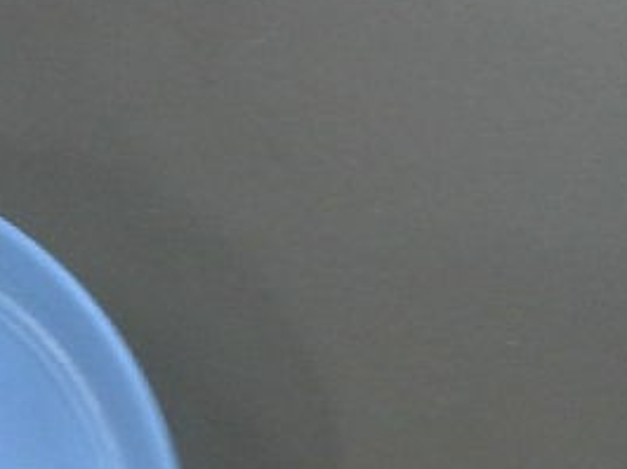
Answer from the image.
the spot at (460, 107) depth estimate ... 11.3in
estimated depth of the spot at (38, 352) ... 11.0in
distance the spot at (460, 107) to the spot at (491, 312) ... 2.1in
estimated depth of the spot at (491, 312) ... 11.0in
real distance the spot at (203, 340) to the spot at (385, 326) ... 1.9in
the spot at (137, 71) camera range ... 11.7in
